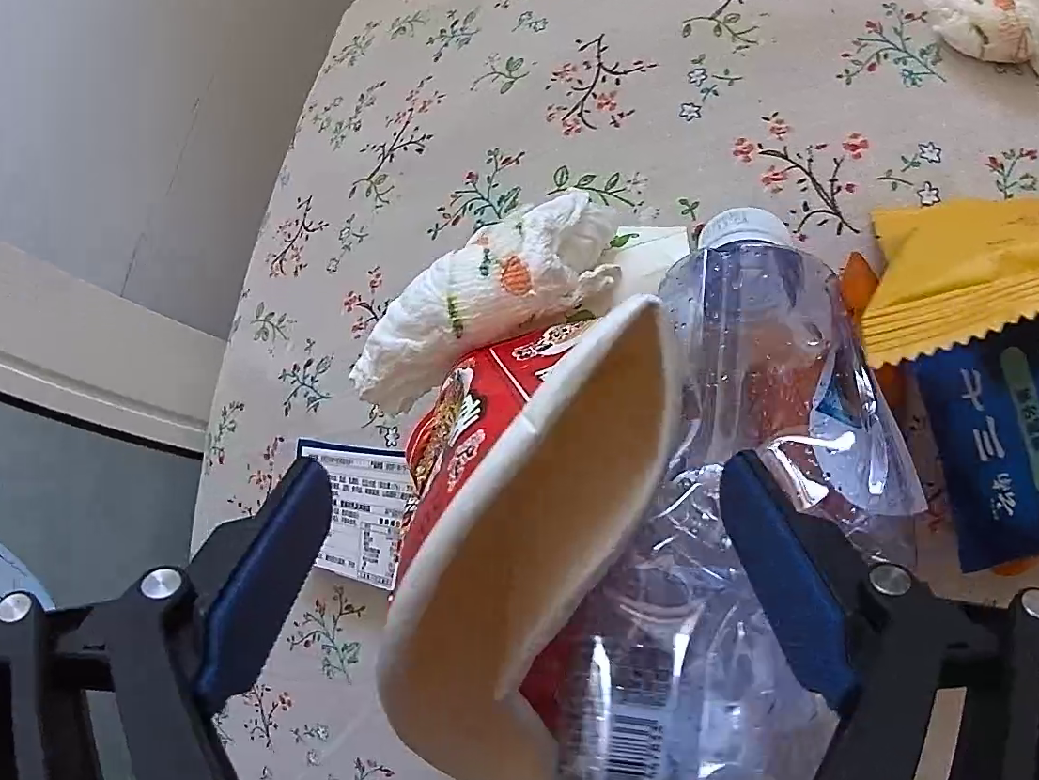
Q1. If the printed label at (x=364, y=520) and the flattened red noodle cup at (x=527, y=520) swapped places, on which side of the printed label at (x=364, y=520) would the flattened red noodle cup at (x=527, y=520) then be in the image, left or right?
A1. Left

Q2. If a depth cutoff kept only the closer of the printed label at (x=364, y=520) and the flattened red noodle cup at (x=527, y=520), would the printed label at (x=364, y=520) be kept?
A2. No

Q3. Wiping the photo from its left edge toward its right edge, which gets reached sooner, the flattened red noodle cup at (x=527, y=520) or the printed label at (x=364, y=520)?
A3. The printed label

